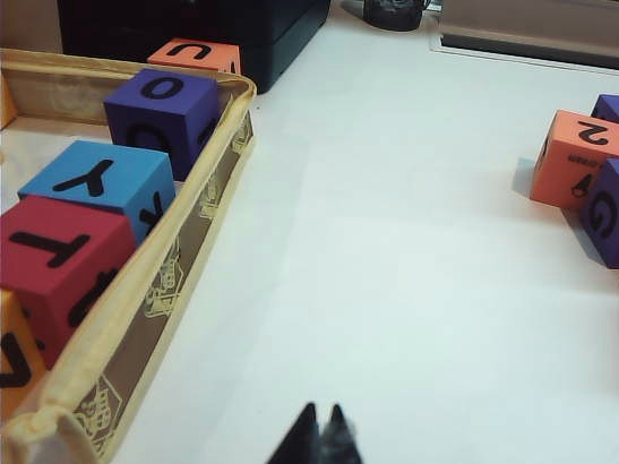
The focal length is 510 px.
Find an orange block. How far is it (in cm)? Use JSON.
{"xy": [579, 143], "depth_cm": 34.2}
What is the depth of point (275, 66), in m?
0.46
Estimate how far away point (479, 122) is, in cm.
46.5
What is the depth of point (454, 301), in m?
0.29
